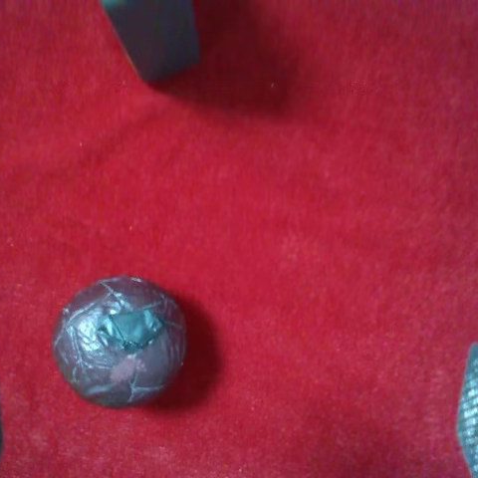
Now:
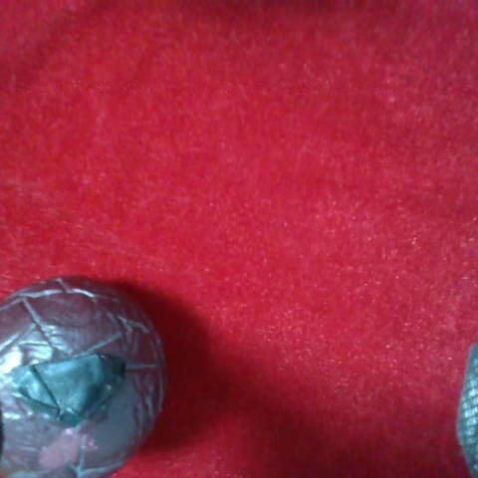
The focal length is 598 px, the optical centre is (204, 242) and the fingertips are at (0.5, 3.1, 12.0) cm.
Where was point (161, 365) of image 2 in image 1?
[184, 329]
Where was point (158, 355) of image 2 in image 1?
[182, 322]
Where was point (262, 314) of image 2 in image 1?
[248, 311]
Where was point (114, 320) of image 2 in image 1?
[156, 294]
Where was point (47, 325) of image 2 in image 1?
[117, 293]
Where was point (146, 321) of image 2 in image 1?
[175, 302]
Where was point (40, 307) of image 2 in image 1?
[112, 285]
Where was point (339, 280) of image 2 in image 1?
[298, 288]
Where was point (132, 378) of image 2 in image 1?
[168, 328]
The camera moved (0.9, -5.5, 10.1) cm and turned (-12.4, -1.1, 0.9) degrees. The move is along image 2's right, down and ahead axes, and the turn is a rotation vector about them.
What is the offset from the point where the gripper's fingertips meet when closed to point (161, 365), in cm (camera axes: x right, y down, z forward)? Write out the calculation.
In image 1: (184, 329)
Lens distortion: small
Corrected for the turn = (184, 329) rotated by (12.4, 1.1, -0.9) degrees = (196, 199)
Shift in y = 199 − 365 = -166 px
Pixels from centre = 199 − 242 = -43 px
Depth = (focal length × move down − pixels from centre × move ahead) ÷ shift = (598 × (-5.5) − (-43) × 10.1) ÷ (-166) = (-3289 − (-434.3)) ÷ (-166) = -2854.7 ÷ (-166) = 17.2 cm
Right of the camera = (x − centre x) × depth ÷ focal length = (161 − 204) × 17.2 ÷ 598 = -1.2 cm
Down from the camera = (y − centre y) × depth ÷ focal length = (365 − 242) × 17.2 ÷ 598 = 3.5 cm
From the fingertips = (right, down, depth) − fingertips = (-1.2, 3.5, 17.2) − (0.5, 3.1, 12.0) = (-1.7, 0.4, 5.2) cm
Is that point where the fingertips would close? no
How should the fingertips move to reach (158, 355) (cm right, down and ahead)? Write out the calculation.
In image 1: (182, 322)
Lens distortion: small
Corrected for the turn = (182, 322) rotated by (12.4, 1.1, -0.9) degrees = (194, 192)
Shift in y = 192 − 355 = -163 px
Pixels from centre = 192 − 242 = -50 px
Depth = (focal length × move down − pixels from centre × move ahead) ÷ shift = (598 × (-5.5) − (-50) × 10.1) ÷ (-163) = (-3289 − (-505)) ÷ (-163) = -2784 ÷ (-163) = 17.1 cm
Right of the camera = (x − centre x) × depth ÷ focal length = (158 − 204) × 17.1 ÷ 598 = -1.3 cm
Down from the camera = (y − centre y) × depth ÷ focal length = (355 − 242) × 17.1 ÷ 598 = 3.2 cm
From the fingertips = (right, down, depth) − fingertips = (-1.3, 3.2, 17.1) − (0.5, 3.1, 12.0) = (-1.8, 0.1, 5.1) cm
Is that point where the fingertips would close? no
